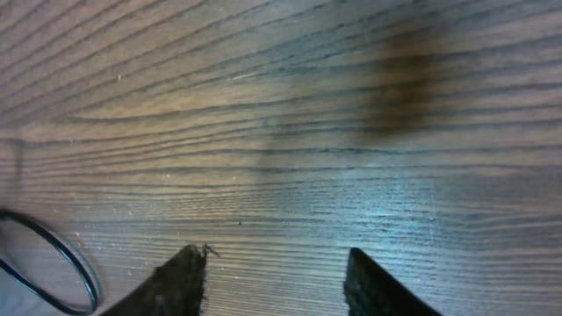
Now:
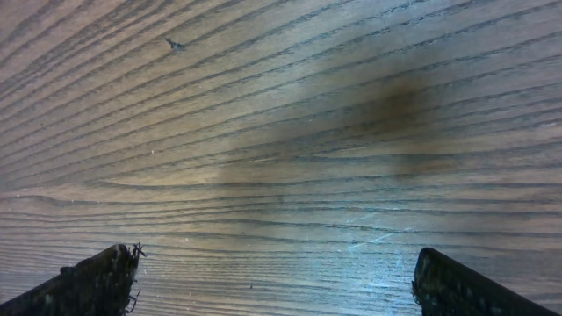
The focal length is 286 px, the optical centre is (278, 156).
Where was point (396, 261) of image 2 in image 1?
[396, 186]
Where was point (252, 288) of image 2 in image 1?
[241, 224]
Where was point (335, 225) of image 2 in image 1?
[327, 149]
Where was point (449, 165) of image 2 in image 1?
[463, 66]
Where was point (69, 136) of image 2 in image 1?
[25, 65]
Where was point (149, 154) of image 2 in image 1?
[116, 81]
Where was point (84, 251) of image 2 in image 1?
[66, 195]
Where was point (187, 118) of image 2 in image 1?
[152, 32]
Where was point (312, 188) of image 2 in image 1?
[300, 107]
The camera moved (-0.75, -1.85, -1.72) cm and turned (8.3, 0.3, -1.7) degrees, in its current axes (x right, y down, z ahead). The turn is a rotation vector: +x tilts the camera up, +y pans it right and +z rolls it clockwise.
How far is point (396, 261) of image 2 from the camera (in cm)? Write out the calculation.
In image 1: (396, 186)
Lens distortion: small
Without the rotation = (396, 186) rotated by (-8.3, -0.3, 1.7) degrees = (396, 232)
Shift in y = 232 - 261 = -29 px
Pixels from centre = 232 - 156 = 76 px
Depth = (focal length × move down - pixels from centre × move ahead) / shift = (286 × (-1.85) - 76 × (-1.72)) / (-29) = (-529.1 - (-130.72)) / (-29) = -398.38 / (-29) = 13.7 cm
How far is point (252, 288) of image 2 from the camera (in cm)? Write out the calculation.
In image 1: (241, 224)
Lens distortion: small
Without the rotation = (241, 224) rotated by (-8.3, -0.3, 1.7) degrees = (235, 268)
Shift in y = 268 - 288 = -20 px
Pixels from centre = 268 - 156 = 112 px
Depth = (focal length × move down - pixels from centre × move ahead) / shift = (286 × (-1.85) - 112 × (-1.72)) / (-20) = (-529.1 - (-192.64)) / (-20) = -336.46 / (-20) = 16.8 cm
